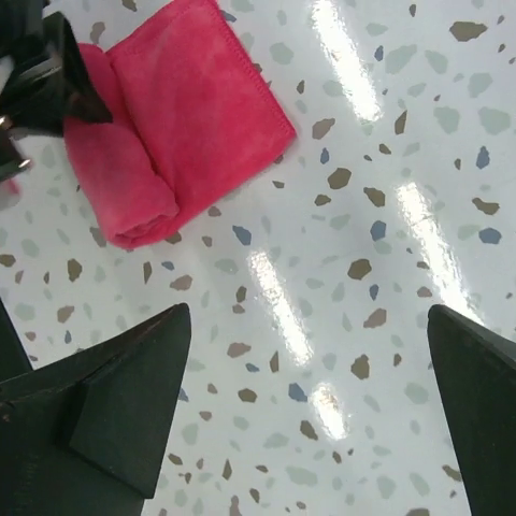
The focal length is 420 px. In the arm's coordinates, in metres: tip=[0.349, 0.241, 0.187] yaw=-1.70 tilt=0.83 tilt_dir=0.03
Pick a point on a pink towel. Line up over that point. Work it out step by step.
Pink towel: at (199, 124)
Spot straight below the gripper: (350, 274)
Error right in the picture ≈ -0.117 m
Error up in the picture ≈ 0.117 m
Picture right, in the arm's axes = (cos(yaw), sin(yaw)) = (cos(-1.70), sin(-1.70)) = (-0.129, -0.992)
Picture up, in the arm's axes = (-sin(yaw), cos(yaw)) = (0.992, -0.129)
Move = error right * picture right + error up * picture up = -0.117 * (-0.129, -0.992) + 0.117 * (0.992, -0.129) = (0.131, 0.101) m
Goal = tip + move = (0.349, 0.241) + (0.131, 0.101) = (0.480, 0.342) m
Length of the move = sqrt(0.131^2 + 0.101^2) = 0.165 m
Lined up before the move (within 0.02 m)? 0.165 >= 0.02, so no
